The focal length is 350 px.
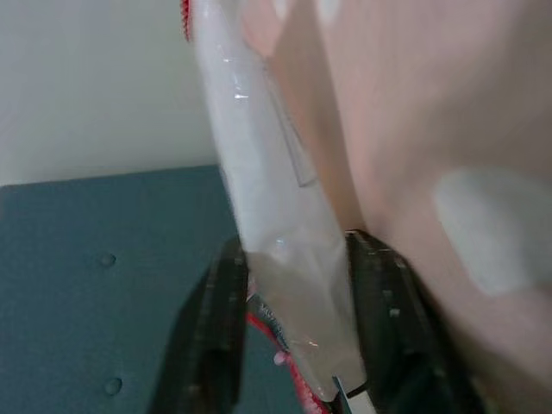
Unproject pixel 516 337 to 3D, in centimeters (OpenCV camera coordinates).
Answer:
(4.5, 2.5, 6.4)

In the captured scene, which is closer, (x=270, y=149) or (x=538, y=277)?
(x=538, y=277)

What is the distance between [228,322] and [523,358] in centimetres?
5.7

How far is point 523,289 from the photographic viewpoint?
2.48 inches

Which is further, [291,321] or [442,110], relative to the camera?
[291,321]

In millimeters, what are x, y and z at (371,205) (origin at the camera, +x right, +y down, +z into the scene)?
(26, 1, 95)

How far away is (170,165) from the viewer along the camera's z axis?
2.646 feet

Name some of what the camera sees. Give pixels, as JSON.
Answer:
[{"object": "clear plastic wrapper", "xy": [276, 216]}]

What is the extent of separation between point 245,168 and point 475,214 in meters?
0.054

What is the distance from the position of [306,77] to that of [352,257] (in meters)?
0.058

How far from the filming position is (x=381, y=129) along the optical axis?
8.5 centimetres

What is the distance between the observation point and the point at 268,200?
89 millimetres

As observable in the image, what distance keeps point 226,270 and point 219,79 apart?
52 mm

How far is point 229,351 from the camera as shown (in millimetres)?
69

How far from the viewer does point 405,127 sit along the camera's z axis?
77 mm

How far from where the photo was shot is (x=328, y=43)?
10.0 cm

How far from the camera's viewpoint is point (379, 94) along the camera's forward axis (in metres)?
0.083
